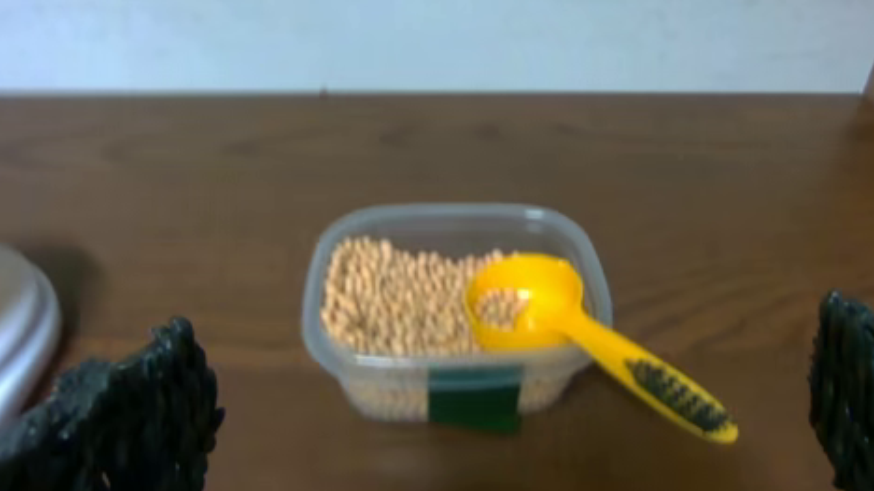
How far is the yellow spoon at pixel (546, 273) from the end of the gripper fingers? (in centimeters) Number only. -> 25.7
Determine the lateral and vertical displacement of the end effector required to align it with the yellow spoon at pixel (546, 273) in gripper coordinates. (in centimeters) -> 2.9 right, 13.4 down
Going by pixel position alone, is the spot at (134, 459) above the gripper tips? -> no
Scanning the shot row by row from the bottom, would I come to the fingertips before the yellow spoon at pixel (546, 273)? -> yes
